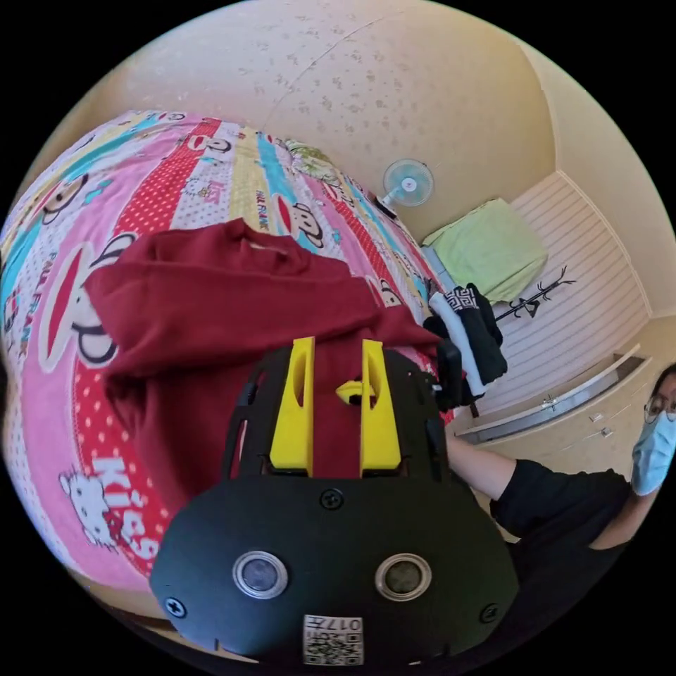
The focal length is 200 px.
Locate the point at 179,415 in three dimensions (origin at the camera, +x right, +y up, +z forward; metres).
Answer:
(-0.149, -0.064, 0.139)

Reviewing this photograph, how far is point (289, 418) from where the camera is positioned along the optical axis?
2.95 inches

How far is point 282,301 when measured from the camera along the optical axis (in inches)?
10.45

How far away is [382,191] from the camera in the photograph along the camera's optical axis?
1.302m

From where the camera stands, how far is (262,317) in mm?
237

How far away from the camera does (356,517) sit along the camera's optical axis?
4.2 cm

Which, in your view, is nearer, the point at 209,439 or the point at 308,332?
the point at 209,439

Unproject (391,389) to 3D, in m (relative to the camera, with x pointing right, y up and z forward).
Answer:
(0.023, -0.020, 0.088)

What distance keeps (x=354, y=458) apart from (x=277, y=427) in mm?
199

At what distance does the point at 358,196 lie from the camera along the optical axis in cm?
100.5

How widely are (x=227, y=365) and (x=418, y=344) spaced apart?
1.426 feet

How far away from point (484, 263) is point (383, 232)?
146.5 centimetres

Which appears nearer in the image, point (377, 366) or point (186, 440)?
point (377, 366)

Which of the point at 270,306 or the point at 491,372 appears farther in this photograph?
the point at 491,372

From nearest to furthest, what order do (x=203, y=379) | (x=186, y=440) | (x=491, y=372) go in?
1. (x=186, y=440)
2. (x=203, y=379)
3. (x=491, y=372)

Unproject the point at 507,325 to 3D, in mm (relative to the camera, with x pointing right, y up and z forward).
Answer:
(1912, 227, 1807)

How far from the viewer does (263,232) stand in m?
0.344

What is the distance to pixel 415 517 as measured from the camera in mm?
40

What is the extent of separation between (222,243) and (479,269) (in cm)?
220.3

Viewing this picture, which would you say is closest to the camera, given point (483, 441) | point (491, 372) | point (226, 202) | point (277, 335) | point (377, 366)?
point (377, 366)

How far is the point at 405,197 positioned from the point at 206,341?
1.503 metres

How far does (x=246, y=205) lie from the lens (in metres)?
0.341

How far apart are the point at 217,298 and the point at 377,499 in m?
0.242
